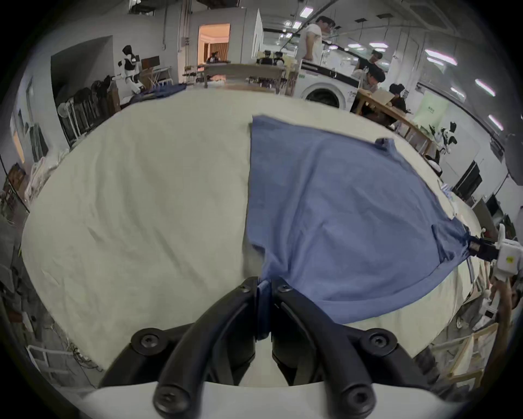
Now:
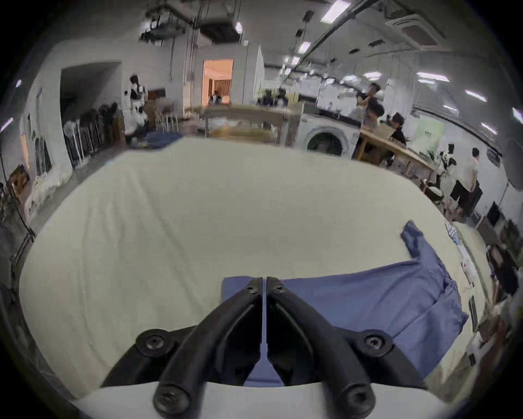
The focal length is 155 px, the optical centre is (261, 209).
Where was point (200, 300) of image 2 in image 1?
[208, 162]
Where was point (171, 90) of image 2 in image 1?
[165, 58]
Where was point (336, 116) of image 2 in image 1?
[333, 74]
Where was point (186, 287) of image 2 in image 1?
[197, 156]
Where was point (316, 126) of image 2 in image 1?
[314, 83]
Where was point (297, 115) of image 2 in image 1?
[295, 72]
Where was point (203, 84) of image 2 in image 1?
[199, 49]
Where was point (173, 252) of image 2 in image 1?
[187, 141]
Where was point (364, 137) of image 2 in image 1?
[361, 97]
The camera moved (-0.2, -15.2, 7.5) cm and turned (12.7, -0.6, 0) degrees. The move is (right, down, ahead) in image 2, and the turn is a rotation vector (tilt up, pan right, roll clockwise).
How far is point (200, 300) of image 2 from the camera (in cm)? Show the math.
Same point in image 1: (208, 162)
Lens distortion: too large to triangulate
Depth by eye ≈ 18.4 cm
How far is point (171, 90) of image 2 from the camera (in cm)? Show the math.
Same point in image 1: (165, 58)
Lens distortion: too large to triangulate
Depth by eye ≈ 370.4 cm
